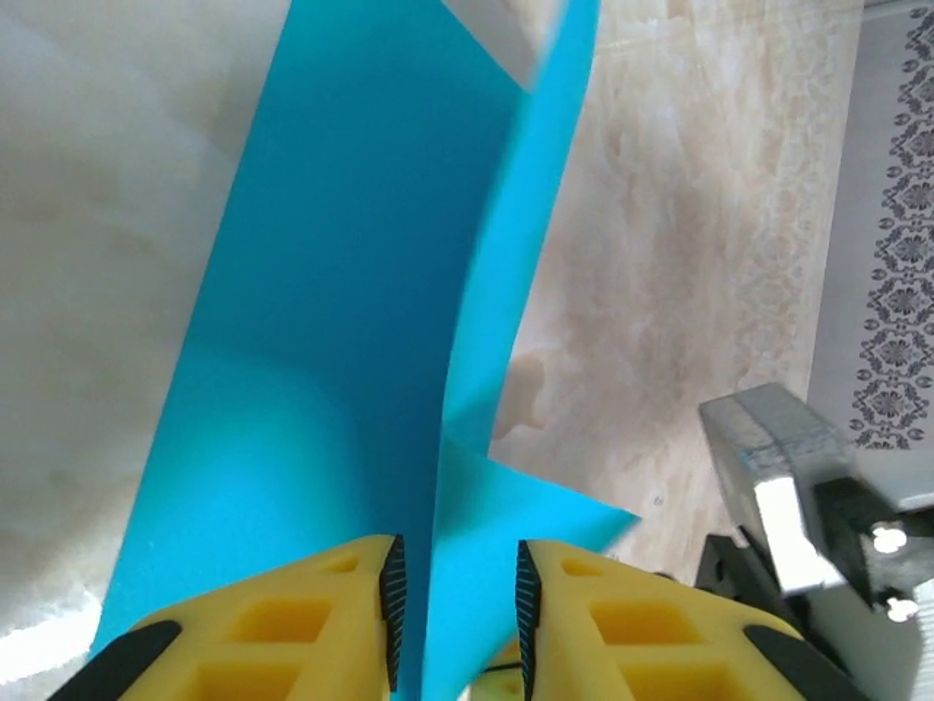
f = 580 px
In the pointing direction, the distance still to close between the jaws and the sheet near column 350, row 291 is 5.6 centimetres.
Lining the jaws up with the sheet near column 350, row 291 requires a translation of 2.6 centimetres to the left and 2.7 centimetres up.
